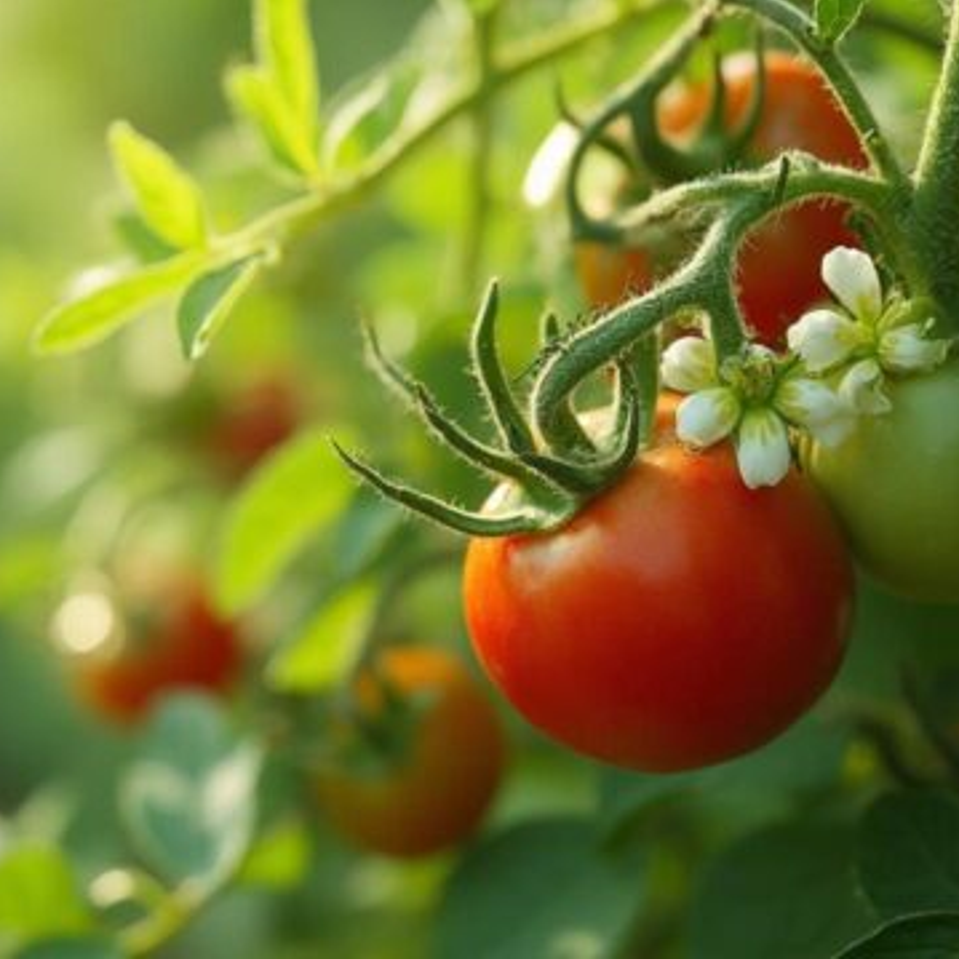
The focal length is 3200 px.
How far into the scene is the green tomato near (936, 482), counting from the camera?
19.2 inches
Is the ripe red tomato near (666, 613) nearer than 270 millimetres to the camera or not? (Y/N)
N
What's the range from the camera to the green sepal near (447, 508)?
19.5 inches
